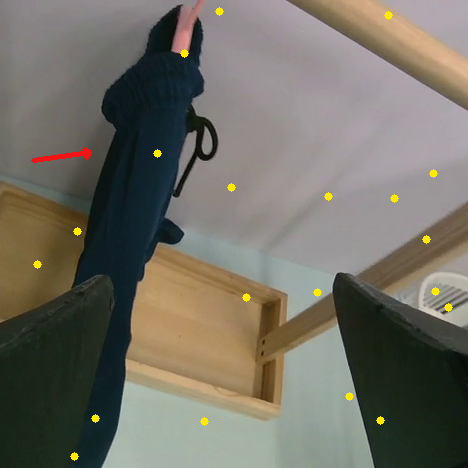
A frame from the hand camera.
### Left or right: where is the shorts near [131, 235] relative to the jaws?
left

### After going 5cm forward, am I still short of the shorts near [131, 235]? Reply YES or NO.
YES

